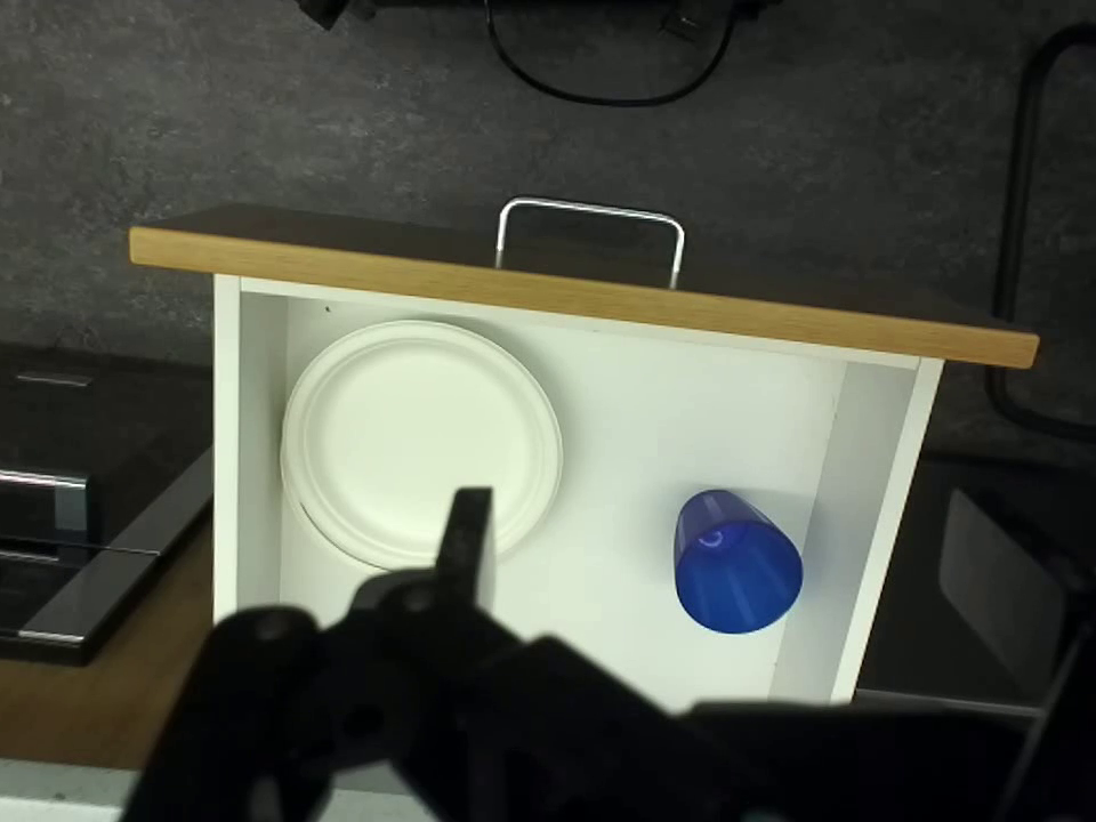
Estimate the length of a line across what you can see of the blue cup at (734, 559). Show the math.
Actual span ~ 7.7 cm
Endpoints: (686, 613), (769, 520)
Apparent span = sqrt((769 - 686)**2 + (613 - 520)**2) = 125 px
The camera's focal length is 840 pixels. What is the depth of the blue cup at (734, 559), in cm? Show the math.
Depth = focal length * actual span / apparent span = 840 * 7.7 / 125 = 51.7 cm
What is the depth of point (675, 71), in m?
1.164
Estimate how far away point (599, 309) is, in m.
0.425
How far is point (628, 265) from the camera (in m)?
0.476
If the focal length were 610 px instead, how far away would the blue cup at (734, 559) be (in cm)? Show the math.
Depth = focal length * actual span / apparent span = 610 * 7.7 / 125 = 37.6 cm
